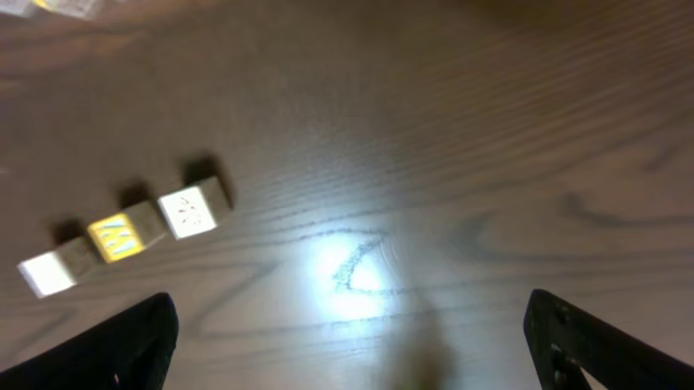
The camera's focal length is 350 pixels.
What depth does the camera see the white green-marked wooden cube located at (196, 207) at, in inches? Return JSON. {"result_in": 9.0}
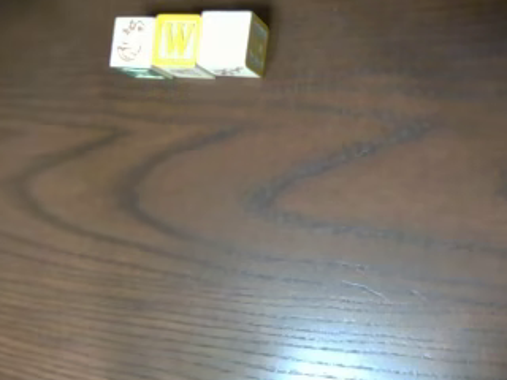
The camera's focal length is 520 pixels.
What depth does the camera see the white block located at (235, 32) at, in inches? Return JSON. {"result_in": 10.9}
